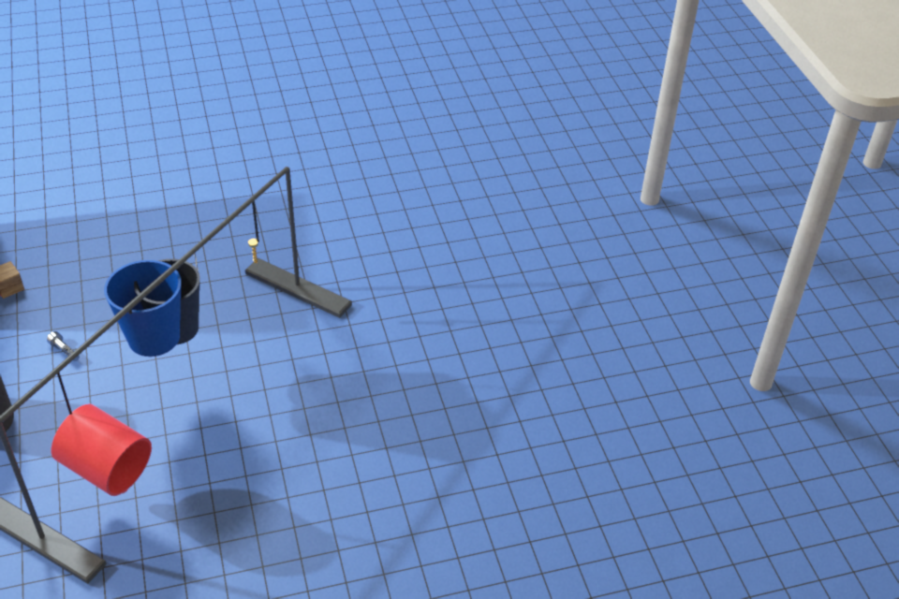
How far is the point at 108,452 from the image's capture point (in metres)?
1.247

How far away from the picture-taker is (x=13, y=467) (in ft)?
3.999

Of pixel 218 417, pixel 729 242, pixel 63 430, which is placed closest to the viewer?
pixel 63 430

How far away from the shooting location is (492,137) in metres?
1.880

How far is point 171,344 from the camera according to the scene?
1.368m

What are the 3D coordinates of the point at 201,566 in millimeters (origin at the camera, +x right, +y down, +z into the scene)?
(-276, 298, 1306)

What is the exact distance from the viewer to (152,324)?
1.318 m

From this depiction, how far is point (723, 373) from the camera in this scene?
1533mm

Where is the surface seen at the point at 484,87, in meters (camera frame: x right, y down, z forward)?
(0.059, -0.358, 1.977)

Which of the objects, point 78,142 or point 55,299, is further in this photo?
point 78,142

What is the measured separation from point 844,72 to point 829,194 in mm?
136

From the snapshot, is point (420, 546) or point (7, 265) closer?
point (420, 546)

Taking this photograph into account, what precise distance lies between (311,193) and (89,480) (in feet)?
2.109

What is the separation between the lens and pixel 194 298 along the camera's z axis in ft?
4.474

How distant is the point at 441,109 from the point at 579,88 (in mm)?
243

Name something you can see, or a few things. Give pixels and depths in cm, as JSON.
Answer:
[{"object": "cup", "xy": [153, 322], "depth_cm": 131.6}]

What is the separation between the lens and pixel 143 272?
1362 millimetres

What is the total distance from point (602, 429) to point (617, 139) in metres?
0.600
